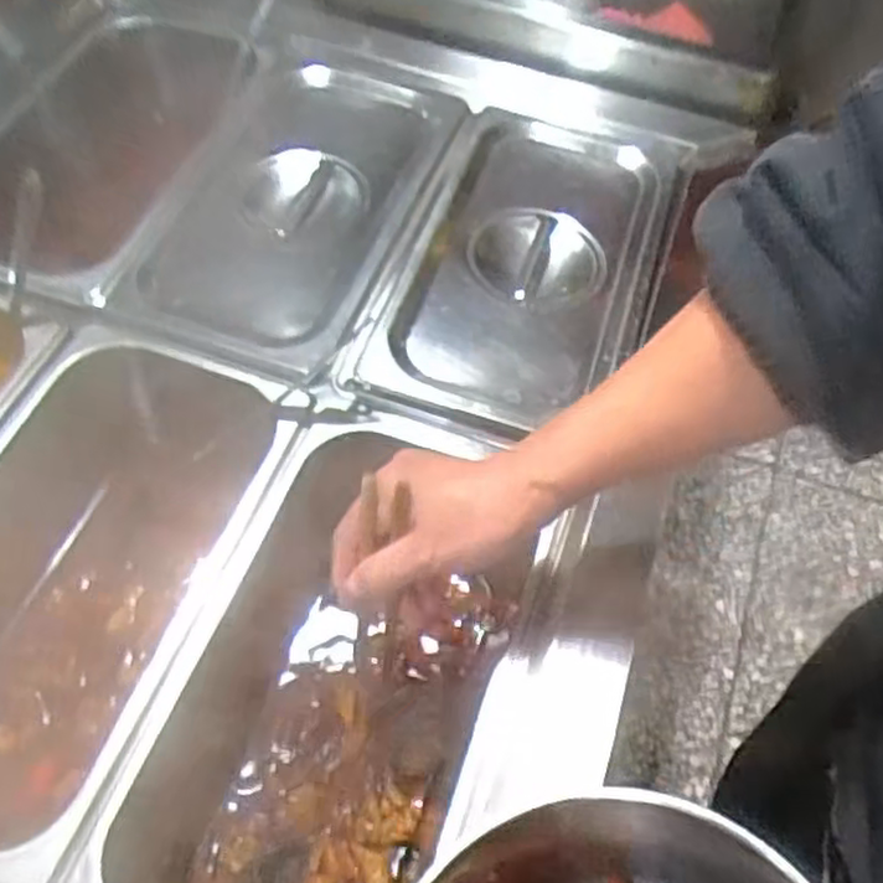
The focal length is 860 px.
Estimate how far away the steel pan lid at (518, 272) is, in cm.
64.7
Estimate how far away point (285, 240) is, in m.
0.658
